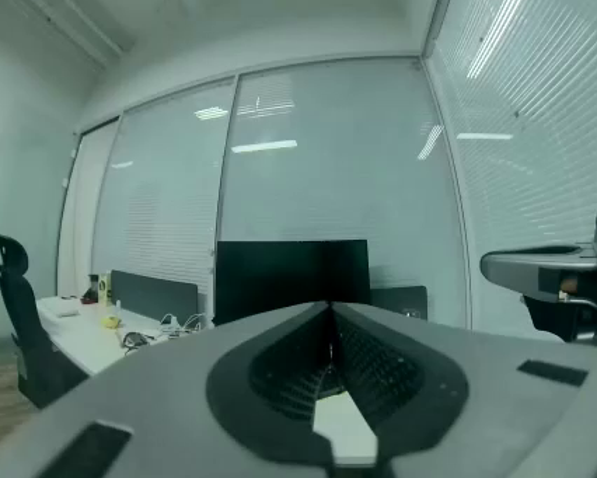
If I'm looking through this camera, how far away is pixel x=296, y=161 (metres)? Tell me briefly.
From the lens, pixel x=296, y=161 is about 1.026 metres away.
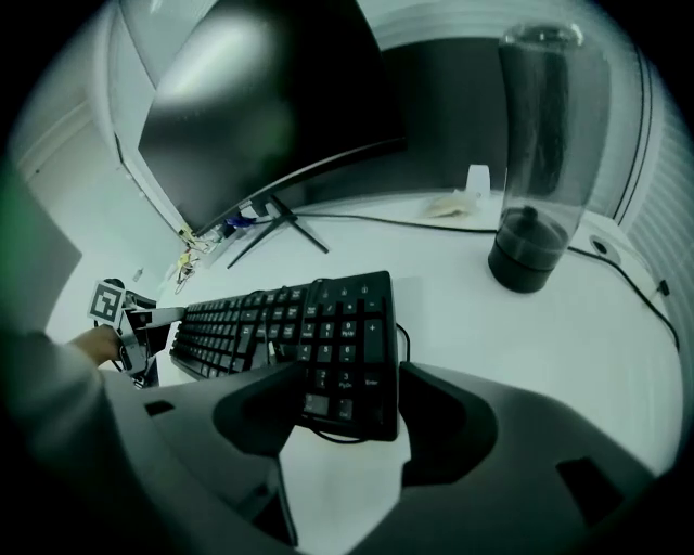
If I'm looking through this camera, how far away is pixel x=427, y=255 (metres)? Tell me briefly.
From the lens, pixel x=427, y=255 is about 0.186 metres away.
